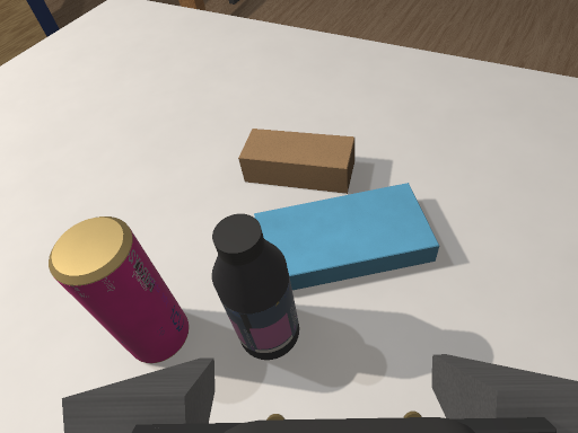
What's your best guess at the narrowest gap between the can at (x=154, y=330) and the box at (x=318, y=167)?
about 6.3 in
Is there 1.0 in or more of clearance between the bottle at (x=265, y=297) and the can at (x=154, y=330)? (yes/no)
yes
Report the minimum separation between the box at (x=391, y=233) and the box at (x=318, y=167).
about 0.9 in
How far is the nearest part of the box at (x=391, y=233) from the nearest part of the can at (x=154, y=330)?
about 2.9 in
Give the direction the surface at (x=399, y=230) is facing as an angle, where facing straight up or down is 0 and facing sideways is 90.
about 0°
